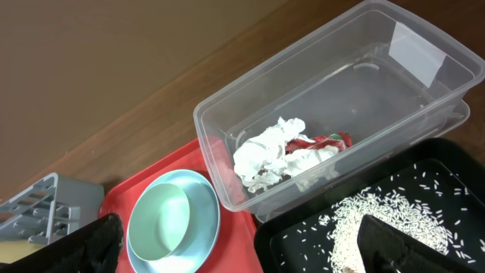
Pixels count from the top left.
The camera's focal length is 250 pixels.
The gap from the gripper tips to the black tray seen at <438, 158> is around 329 millimetres.
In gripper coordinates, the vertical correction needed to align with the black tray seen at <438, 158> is 82 millimetres down.
